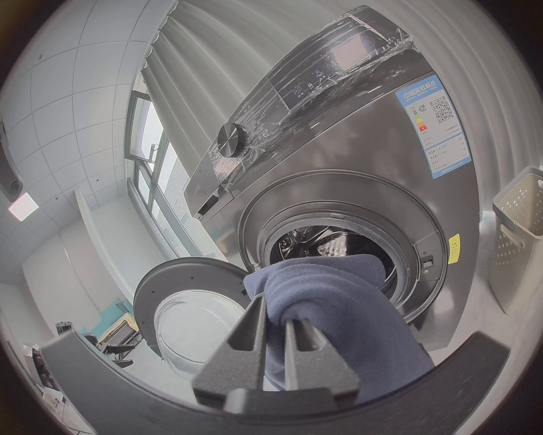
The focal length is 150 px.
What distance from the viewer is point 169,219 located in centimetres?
237.7

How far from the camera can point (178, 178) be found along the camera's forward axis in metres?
1.867

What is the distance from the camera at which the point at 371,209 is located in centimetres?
18.7

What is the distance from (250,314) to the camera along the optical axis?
0.229ft

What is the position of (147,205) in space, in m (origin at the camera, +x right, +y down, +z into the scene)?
(-3.043, -0.282, 2.909)

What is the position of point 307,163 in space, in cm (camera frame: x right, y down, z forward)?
(5.0, -7.4, 19.6)

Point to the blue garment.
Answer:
[345,316]

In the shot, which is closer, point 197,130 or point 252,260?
point 252,260

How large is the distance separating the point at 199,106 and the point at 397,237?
1.245 m

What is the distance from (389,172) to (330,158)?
7.8cm

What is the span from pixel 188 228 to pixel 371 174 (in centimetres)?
276.6

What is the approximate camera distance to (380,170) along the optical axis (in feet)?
0.499

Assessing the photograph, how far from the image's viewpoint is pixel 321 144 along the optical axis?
0.173 m

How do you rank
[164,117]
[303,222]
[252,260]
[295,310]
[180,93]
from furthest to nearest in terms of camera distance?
[164,117]
[180,93]
[252,260]
[303,222]
[295,310]

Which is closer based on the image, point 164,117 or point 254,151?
point 254,151

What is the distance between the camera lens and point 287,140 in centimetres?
18.9

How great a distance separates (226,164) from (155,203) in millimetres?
3291

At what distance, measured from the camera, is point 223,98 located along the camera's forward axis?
0.722 metres
